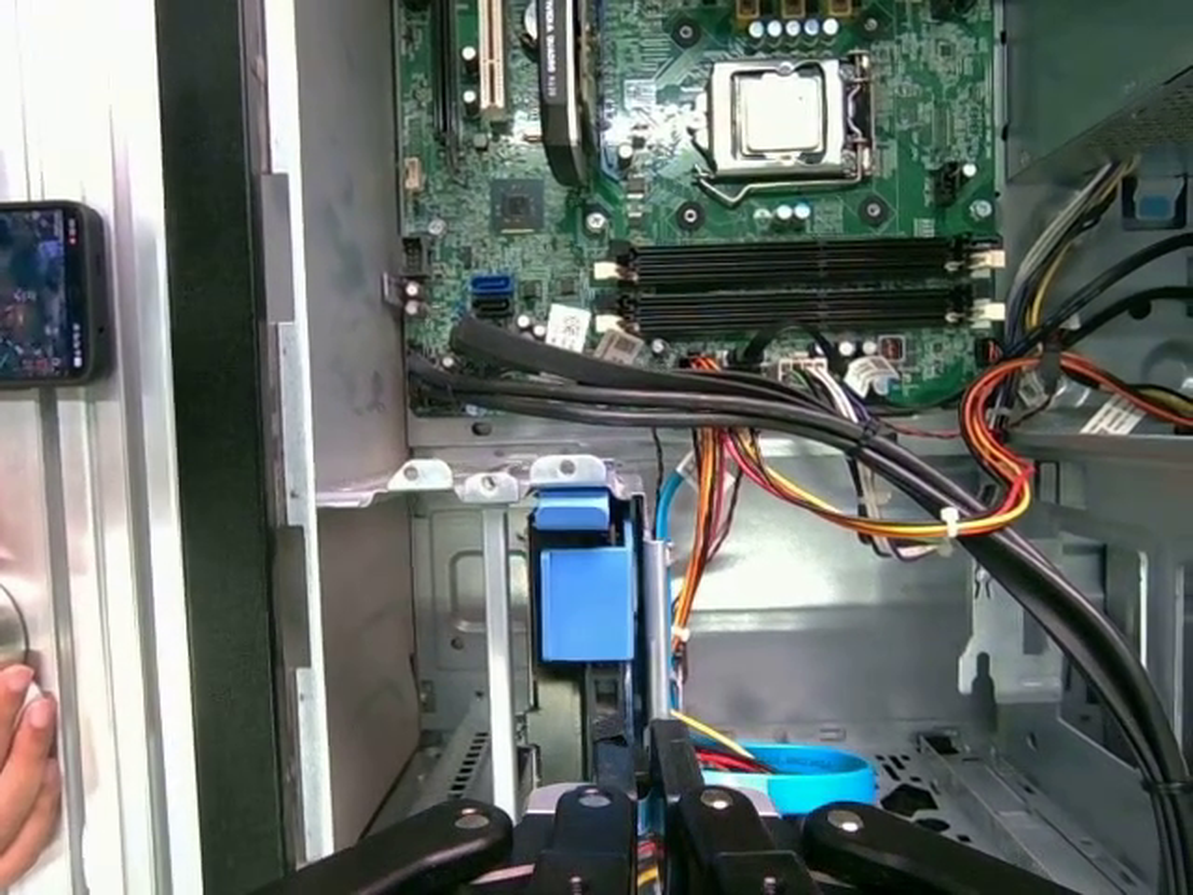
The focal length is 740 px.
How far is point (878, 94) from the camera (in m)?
0.301
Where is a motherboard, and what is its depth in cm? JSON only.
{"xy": [644, 181], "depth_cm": 30.4}
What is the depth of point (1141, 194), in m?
0.307
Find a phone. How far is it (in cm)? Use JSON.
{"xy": [51, 241], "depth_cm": 31.8}
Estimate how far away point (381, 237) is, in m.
0.290
